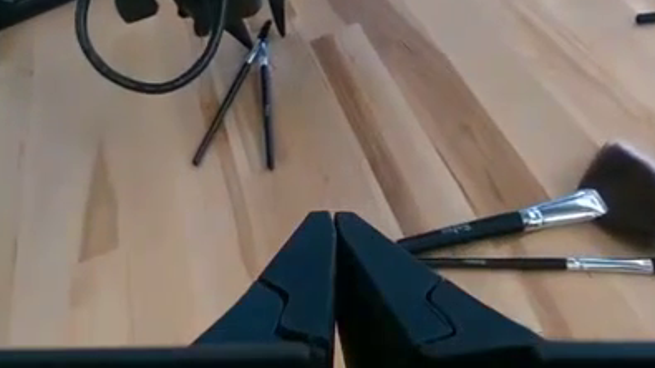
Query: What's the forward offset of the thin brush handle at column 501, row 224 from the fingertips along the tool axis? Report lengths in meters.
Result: Around 0.171 m to go.
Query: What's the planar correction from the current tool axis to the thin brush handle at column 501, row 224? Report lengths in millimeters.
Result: It's 109 mm to the right and 96 mm down.
